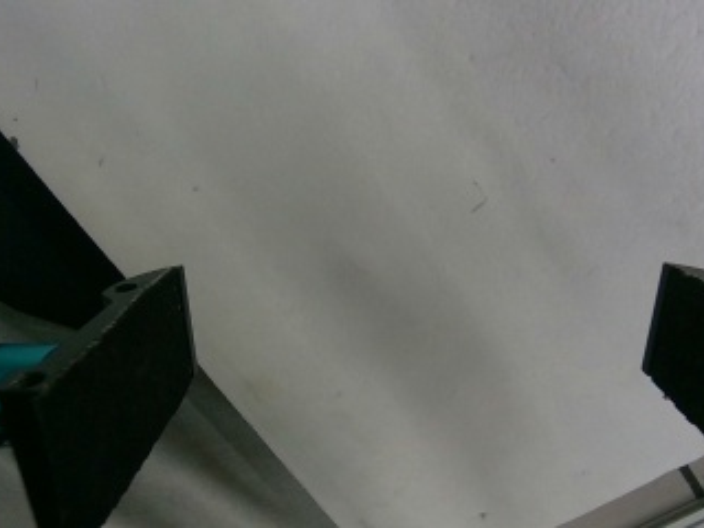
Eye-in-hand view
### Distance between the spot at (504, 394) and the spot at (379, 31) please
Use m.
~0.110 meters

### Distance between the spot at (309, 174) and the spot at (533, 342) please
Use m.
~0.082 meters

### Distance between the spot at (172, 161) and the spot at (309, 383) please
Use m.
~0.077 meters

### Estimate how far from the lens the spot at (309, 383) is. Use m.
~0.149 meters

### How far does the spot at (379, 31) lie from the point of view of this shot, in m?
~0.124 meters

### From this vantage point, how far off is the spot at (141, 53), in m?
~0.131 meters

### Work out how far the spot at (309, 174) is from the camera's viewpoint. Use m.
~0.135 meters

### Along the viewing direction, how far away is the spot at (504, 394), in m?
~0.145 meters

